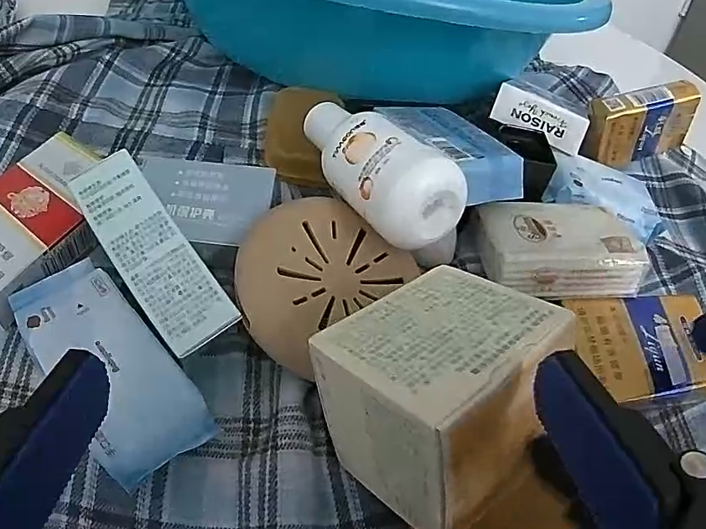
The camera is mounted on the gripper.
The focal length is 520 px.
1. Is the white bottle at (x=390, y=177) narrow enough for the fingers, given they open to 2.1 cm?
No
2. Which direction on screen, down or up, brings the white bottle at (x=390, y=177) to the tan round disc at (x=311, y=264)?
down
